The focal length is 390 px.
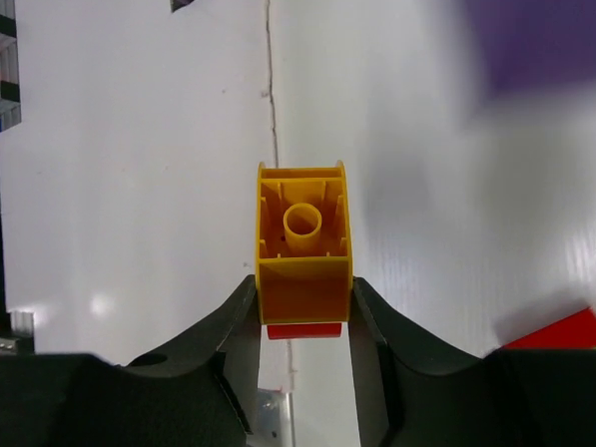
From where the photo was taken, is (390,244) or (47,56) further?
(47,56)

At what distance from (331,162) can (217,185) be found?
0.442ft

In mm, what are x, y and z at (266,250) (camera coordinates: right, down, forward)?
(-11, 10, 142)

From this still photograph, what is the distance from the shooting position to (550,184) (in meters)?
0.25

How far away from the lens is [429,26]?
0.965 ft

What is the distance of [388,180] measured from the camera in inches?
12.32

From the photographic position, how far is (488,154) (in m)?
0.27

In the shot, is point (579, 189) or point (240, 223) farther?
point (240, 223)

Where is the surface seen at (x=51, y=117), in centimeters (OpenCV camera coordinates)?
(-37.5, -16.2, 60.9)

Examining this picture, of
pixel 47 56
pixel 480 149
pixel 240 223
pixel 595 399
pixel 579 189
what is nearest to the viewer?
pixel 595 399

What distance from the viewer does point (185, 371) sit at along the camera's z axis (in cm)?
6.4

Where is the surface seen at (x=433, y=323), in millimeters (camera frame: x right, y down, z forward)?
(103, 76, 293)

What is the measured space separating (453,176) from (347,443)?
243mm

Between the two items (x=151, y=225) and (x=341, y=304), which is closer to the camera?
(x=341, y=304)

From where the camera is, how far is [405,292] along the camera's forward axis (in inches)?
12.04

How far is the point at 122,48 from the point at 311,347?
435mm

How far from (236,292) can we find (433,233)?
0.21m

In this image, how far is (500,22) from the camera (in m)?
0.27

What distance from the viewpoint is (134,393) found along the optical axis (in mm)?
44

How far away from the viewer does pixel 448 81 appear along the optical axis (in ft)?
0.94

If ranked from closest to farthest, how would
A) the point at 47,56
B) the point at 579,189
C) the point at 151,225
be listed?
the point at 579,189 → the point at 151,225 → the point at 47,56

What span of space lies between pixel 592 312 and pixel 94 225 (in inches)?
21.89

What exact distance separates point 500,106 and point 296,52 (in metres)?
0.19
